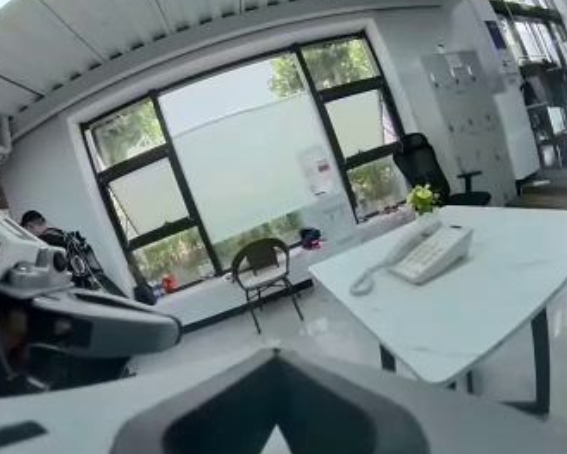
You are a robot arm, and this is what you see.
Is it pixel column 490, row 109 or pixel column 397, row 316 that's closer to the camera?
pixel column 397, row 316
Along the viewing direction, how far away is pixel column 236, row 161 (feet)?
9.1 ft
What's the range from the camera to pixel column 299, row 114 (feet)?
9.2 ft
